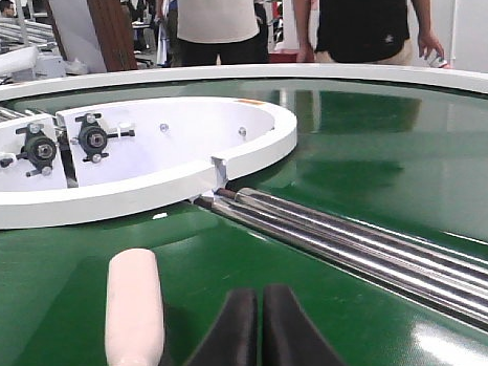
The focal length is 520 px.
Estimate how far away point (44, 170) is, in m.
1.062
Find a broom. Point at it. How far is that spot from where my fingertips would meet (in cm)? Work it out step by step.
Where the fingertips would meet: pixel (253, 324), depth ≈ 12.0 cm
Broom: pixel (134, 327), depth ≈ 32.6 cm
Forward = object depth - fingertip depth = 32.6 - 12.0 = 20.6 cm
Right of the fingertips ≈ -7.5 cm
Down from the fingertips ≈ 5.3 cm
Total distance = sqrt(forward^2 + right^2 + down^2) = sqrt(20.6^2 + (-7.5)^2 + 5.3^2) = 22.6 cm
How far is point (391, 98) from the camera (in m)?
1.223
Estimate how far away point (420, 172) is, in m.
0.728
